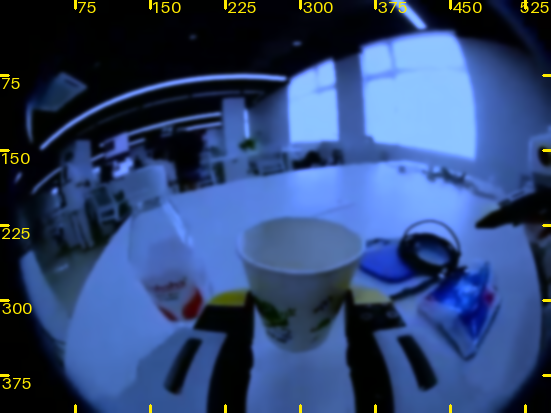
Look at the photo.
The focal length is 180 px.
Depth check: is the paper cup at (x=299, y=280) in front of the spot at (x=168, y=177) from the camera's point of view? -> Yes
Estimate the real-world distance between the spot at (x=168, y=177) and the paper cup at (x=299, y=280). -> roughly 2.56 meters
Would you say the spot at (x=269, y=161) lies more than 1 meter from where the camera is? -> Yes
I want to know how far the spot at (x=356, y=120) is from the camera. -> The spot at (x=356, y=120) sits about 2.60 meters away.
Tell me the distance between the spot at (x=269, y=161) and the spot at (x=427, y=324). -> It's about 3.24 meters.
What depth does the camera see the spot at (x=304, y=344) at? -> Roughly 0.10 meters.
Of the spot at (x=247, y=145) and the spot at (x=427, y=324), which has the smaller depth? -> It looks like the spot at (x=427, y=324) is nearer.
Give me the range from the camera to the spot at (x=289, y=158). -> 3.06 meters from the camera.
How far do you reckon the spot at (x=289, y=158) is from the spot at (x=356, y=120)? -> Somewhere around 1.31 meters.
